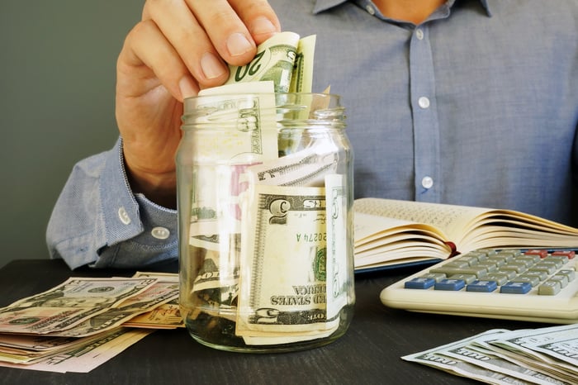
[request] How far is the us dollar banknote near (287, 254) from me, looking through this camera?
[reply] 43.5cm.
